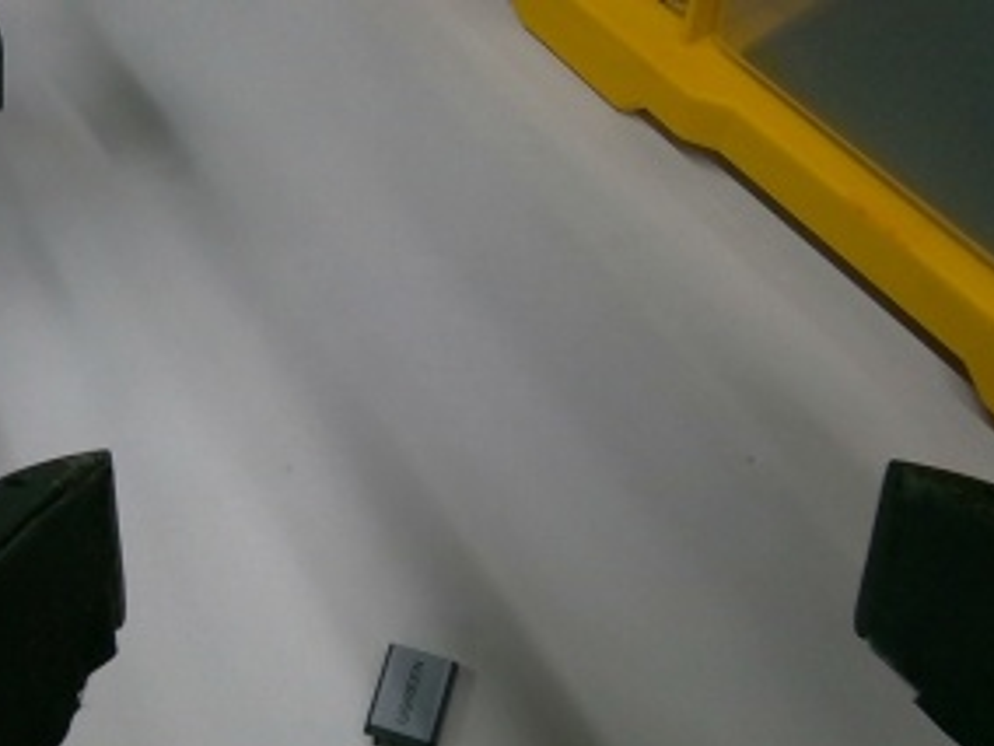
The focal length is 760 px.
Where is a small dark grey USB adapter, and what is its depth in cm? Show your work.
Position in the image: (414, 684)
Opposite edges: (373, 711), (440, 731)
Size in the image = sqrt((440 - 373)^2 + (731 - 711)^2) = 70 px
Real size ≈ 1.4 cm
Depth = focal length * real size / size in the image = 760 * 1.4 / 70 = 15.2 cm
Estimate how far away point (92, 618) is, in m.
0.08
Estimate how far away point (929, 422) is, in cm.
16.6
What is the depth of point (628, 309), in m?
0.19
